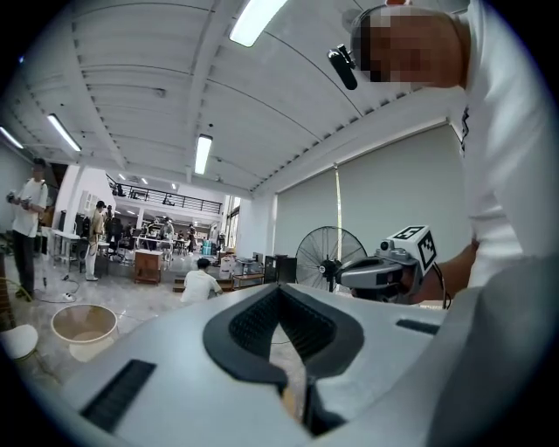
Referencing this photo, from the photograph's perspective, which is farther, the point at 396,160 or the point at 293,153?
the point at 293,153

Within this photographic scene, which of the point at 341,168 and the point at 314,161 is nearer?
the point at 341,168

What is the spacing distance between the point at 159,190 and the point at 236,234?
3683mm

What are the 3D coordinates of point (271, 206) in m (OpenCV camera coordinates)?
(-0.208, -0.316, 3.408)

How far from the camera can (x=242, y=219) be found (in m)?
4.928

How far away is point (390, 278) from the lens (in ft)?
0.573

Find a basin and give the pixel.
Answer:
(84,326)

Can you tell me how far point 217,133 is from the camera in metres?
1.847

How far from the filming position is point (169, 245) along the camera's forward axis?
10.915 feet

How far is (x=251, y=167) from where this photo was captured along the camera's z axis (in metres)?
2.942

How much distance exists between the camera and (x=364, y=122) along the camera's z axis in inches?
53.81

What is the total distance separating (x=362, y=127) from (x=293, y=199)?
190.2 cm

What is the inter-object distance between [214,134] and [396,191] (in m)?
2.808

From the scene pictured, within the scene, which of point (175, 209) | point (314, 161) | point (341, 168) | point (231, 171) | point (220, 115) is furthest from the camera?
point (175, 209)

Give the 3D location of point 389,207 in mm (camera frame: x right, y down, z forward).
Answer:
(1332, -134, 1303)

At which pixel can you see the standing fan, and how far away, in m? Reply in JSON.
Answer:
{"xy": [331, 256], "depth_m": 1.180}

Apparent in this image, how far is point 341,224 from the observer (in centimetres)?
184.5

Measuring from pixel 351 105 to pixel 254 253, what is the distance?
3.696 m

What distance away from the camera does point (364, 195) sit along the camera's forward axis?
1.609m
